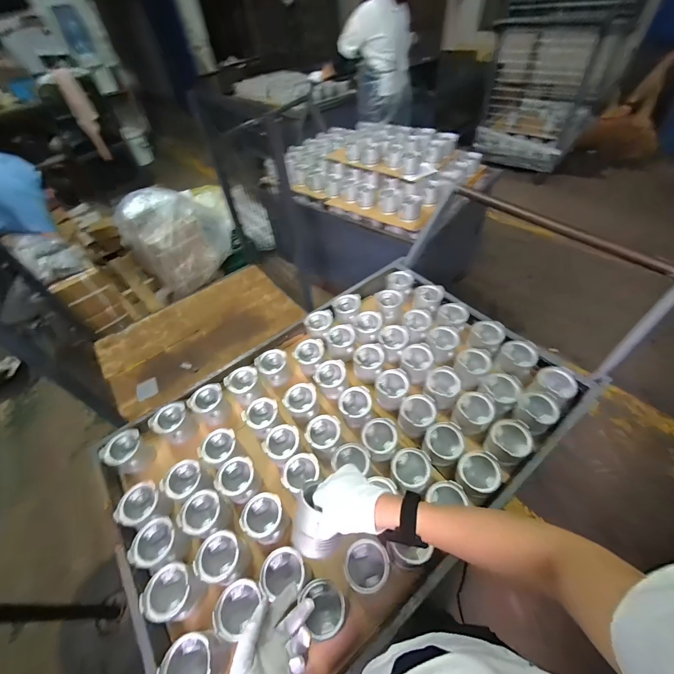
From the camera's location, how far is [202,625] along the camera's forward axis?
24.11 inches

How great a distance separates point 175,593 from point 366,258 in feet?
4.248

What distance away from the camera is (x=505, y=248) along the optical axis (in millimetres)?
2020

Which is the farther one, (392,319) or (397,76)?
(397,76)

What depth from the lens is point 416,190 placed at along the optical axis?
4.542 feet

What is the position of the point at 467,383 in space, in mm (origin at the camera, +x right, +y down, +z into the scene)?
(349, 123, 847)

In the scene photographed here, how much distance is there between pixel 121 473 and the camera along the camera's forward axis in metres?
0.809

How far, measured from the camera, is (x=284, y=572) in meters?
0.633

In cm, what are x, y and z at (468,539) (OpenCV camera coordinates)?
(16.1, 24.9, 39.0)

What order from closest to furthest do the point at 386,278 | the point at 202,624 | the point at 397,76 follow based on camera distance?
the point at 202,624
the point at 386,278
the point at 397,76

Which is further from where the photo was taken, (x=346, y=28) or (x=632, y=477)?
(x=346, y=28)

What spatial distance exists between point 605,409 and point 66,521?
7.954 feet

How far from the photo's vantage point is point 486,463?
699 millimetres

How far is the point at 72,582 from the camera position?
131.1 centimetres

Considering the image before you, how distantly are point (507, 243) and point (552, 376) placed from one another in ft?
4.807

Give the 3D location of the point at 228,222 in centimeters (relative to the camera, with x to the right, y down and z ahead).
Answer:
(-70.5, -74.2, 206.1)

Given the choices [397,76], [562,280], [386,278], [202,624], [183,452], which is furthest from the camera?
[397,76]

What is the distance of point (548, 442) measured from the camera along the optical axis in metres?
0.739

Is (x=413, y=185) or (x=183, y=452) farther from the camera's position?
(x=413, y=185)

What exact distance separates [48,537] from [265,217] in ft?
6.040

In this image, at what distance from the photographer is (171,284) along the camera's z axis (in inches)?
76.73

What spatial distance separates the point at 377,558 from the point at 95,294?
1.768 m

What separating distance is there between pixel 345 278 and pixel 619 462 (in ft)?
4.683
